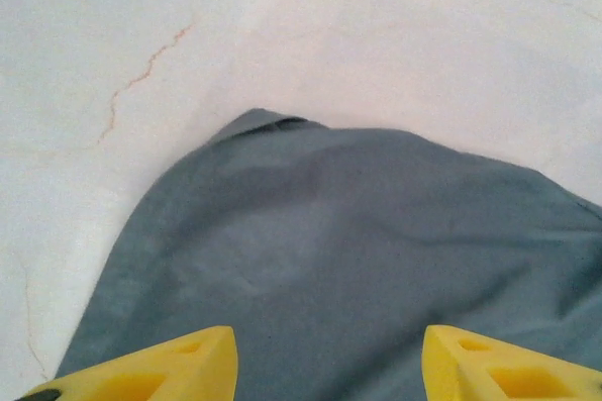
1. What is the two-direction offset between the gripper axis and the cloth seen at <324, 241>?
Left: 0.2 cm, down: 6.1 cm.
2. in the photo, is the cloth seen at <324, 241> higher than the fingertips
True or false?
True.
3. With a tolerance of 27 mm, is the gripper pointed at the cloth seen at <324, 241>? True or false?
False.
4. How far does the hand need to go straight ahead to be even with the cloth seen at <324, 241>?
Approx. 14.4 cm.
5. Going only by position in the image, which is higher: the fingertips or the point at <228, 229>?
The point at <228, 229>.
